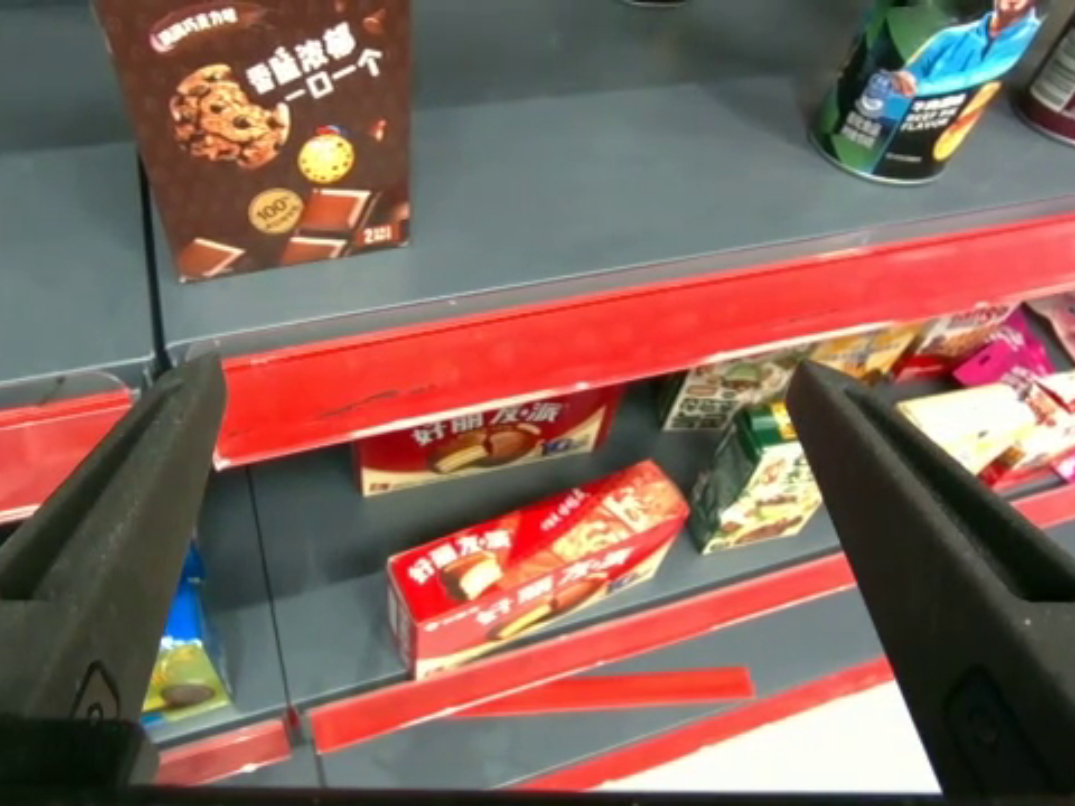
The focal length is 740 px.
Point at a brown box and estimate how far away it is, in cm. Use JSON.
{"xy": [263, 79], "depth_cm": 23.7}
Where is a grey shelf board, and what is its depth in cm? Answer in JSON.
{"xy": [621, 171], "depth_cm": 35.5}
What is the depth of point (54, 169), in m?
0.32
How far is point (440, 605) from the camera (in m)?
0.54
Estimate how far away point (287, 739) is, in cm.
60.4
